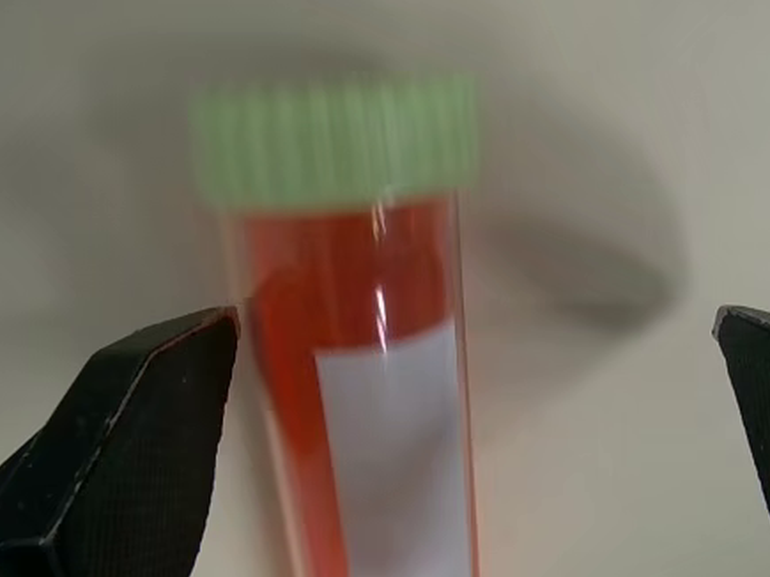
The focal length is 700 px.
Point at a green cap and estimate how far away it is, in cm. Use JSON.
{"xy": [353, 144], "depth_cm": 7.9}
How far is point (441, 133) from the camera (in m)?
0.089
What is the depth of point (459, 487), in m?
0.101
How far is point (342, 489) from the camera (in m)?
0.093
